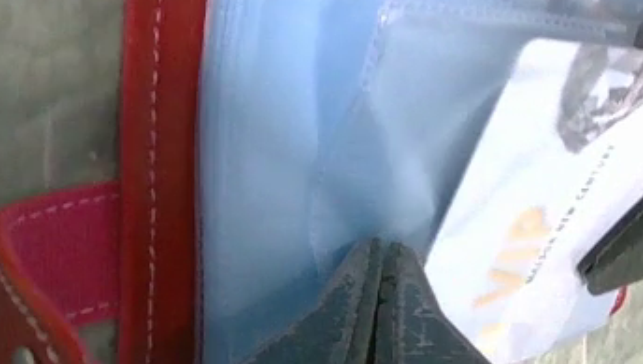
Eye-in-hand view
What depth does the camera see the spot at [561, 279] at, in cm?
17.6 centimetres or so.
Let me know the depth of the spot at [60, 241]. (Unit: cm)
Maybe 12.0 centimetres.
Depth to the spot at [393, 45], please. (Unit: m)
0.139 metres, roughly.
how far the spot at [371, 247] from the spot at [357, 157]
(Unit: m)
I'd say 0.016 metres.
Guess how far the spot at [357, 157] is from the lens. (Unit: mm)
Around 142 millimetres.
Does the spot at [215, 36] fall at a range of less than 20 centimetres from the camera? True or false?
True.
